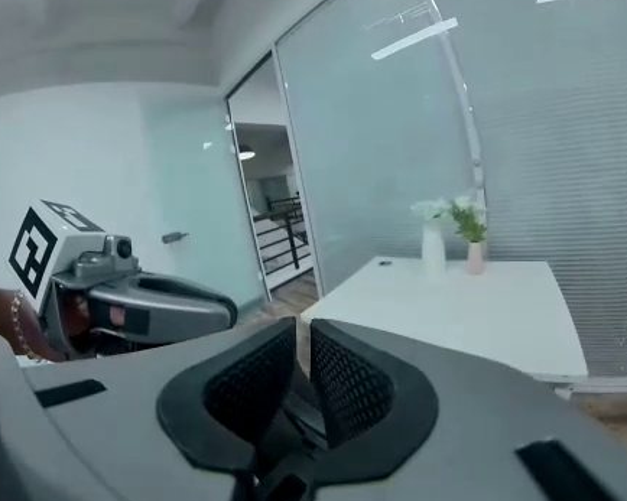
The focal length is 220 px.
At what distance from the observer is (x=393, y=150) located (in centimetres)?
97.7

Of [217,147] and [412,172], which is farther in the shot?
[217,147]

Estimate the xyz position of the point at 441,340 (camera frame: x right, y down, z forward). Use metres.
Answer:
(0.327, 0.241, 0.522)

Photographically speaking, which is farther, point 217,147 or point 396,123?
point 217,147

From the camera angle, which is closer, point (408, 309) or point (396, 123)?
point (408, 309)

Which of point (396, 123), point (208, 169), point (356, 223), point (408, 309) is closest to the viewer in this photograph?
point (408, 309)

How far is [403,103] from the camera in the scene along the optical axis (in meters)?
0.848

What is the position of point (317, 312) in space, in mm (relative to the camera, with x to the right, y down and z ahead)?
(13, 218, 769)

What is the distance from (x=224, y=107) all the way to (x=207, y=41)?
90.0cm

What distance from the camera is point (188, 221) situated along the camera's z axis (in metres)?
1.697

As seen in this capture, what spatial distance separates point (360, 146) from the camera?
1077 mm

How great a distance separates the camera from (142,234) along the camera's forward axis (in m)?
1.458

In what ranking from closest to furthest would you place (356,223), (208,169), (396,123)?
1. (396,123)
2. (356,223)
3. (208,169)

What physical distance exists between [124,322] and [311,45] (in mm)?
1577

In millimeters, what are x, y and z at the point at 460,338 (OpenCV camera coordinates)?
(373, 238, 505)

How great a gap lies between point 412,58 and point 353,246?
42.03 inches

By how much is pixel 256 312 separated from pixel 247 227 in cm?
86.3

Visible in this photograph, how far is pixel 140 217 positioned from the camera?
1431 millimetres

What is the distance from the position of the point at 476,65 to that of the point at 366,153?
26.50 inches

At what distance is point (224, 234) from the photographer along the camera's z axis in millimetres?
1931

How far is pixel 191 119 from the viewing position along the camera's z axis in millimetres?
1560

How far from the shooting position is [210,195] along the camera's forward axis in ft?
5.887

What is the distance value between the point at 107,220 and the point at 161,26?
1.996 metres
